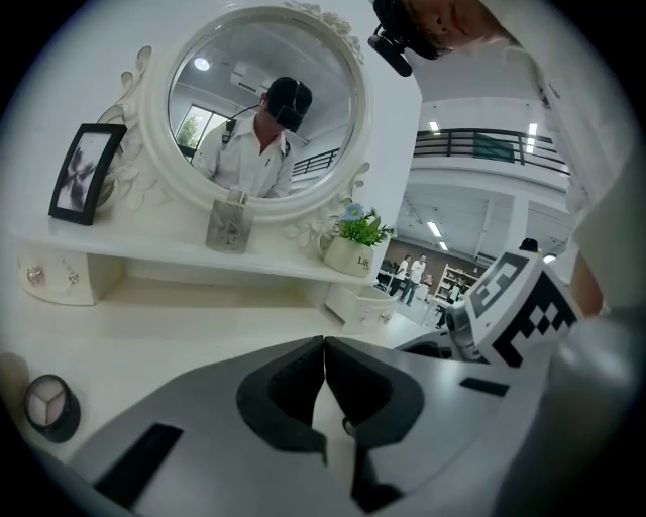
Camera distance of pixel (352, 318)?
26.3 cm

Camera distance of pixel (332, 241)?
38.7 cm

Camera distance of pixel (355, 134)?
36.7 cm

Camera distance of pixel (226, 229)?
19.6 cm

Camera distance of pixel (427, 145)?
222.9 cm

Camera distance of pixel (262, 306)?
27.1 cm

